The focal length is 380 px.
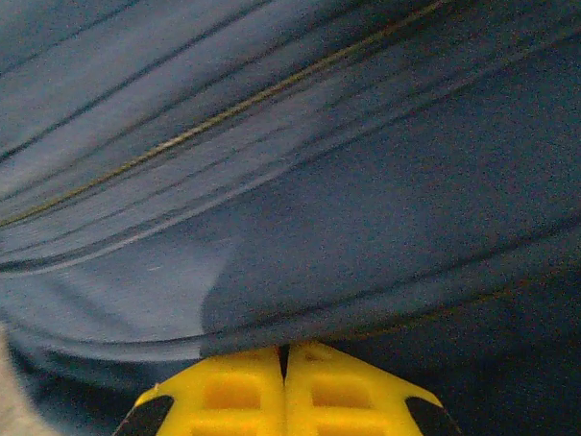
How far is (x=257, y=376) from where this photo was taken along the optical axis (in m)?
0.071

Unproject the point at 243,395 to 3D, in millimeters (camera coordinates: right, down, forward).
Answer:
(-9, 34, 71)

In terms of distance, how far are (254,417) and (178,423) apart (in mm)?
12

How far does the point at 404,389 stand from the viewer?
0.217ft

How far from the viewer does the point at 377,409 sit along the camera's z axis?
0.200 ft

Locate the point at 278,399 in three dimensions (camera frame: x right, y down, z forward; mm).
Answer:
(-2, 31, 63)

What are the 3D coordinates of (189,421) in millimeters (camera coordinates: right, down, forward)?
(-16, 31, 58)

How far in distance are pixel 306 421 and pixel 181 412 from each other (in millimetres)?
20

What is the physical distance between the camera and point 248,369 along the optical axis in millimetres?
73

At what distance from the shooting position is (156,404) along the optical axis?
61 millimetres

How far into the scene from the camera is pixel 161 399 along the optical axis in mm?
63

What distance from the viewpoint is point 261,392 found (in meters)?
0.066

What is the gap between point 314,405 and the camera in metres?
0.062

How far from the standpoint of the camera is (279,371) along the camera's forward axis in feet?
0.243
